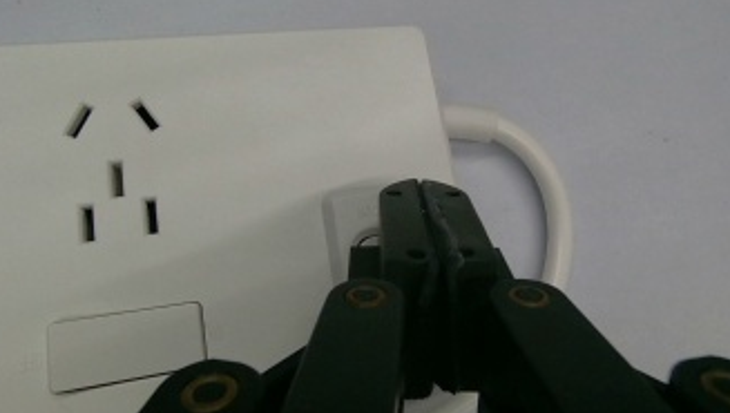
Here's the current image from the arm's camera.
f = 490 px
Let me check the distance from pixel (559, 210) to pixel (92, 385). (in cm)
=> 12.3 cm.
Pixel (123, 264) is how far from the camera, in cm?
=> 10.4 cm.
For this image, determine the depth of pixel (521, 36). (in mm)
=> 155 mm.
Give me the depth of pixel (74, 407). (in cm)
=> 9.7 cm.
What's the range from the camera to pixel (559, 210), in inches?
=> 5.4 in.
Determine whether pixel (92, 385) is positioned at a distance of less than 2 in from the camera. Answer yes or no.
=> No.
